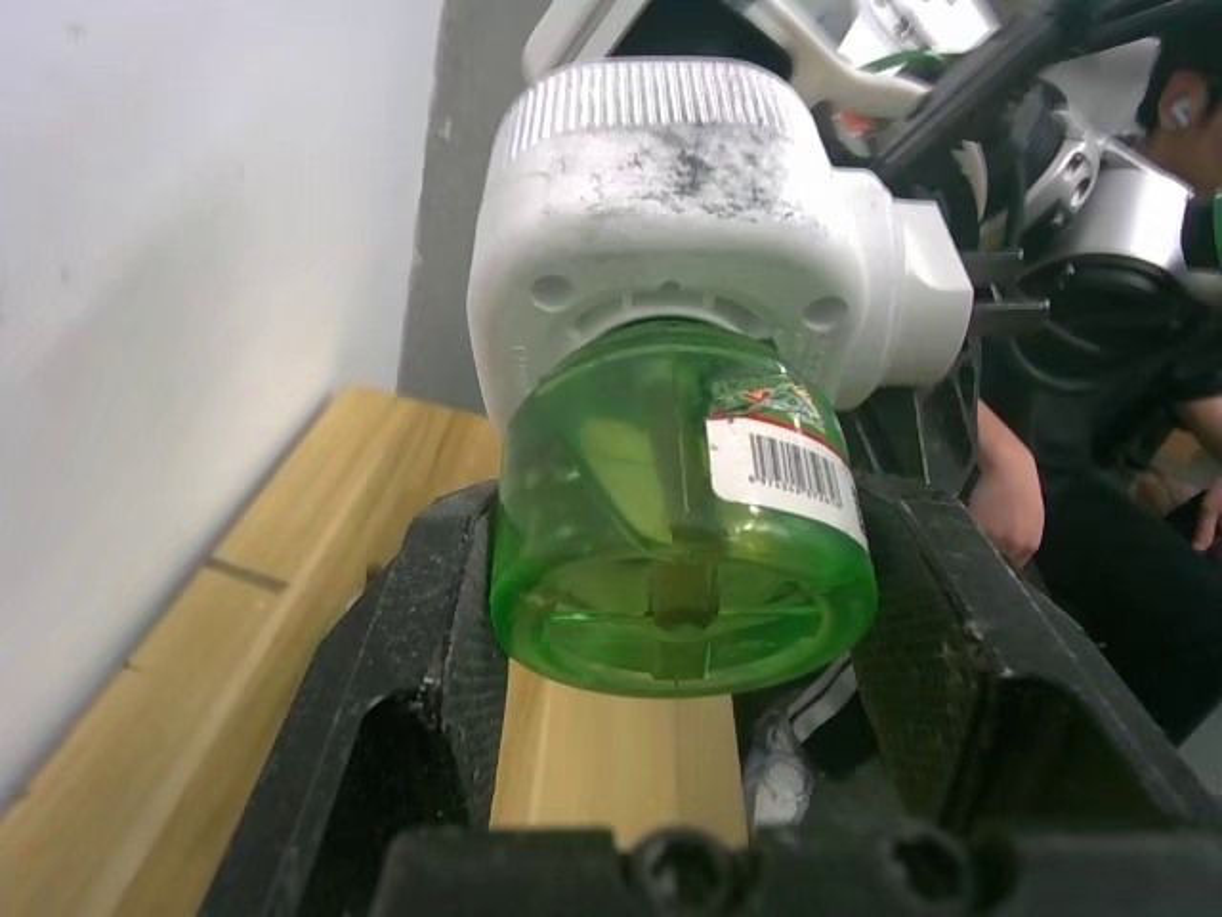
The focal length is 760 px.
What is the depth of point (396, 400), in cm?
56.5
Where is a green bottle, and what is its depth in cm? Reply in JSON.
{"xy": [680, 554], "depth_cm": 7.0}
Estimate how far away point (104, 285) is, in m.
0.28
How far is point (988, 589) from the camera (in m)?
0.07
